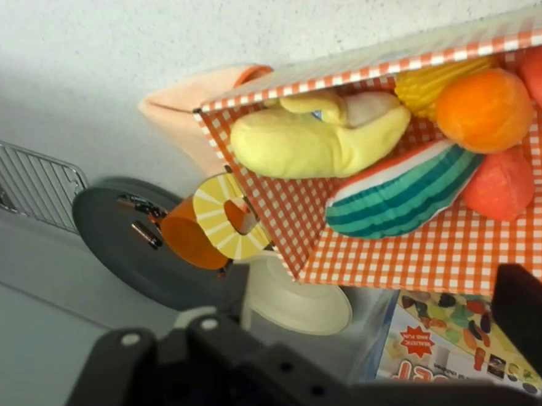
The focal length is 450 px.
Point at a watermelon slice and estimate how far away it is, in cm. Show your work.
Position in the image: (404, 191)
Edges: (391, 161), (422, 225)
Apparent size = sqrt((422 - 391)**2 + (225 - 161)**2) = 71 px
Physical size ~ 5.0 cm
Depth = focal length * physical size / apparent size = 450 * 5.0 / 71 = 31.7 cm
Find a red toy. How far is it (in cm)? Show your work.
Position in the image: (500, 185)
Edges: (485, 216), (523, 155)
Apparent size = sqrt((523 - 485)**2 + (216 - 155)**2) = 72 px
Physical size ~ 5.0 cm
Depth = focal length * physical size / apparent size = 450 * 5.0 / 72 = 31.2 cm
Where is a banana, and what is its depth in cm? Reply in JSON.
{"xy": [312, 138], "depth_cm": 29.9}
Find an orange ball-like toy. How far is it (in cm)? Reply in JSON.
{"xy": [483, 111], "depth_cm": 25.7}
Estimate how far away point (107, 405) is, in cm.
8.8
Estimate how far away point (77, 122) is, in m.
0.528
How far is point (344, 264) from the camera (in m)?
0.385
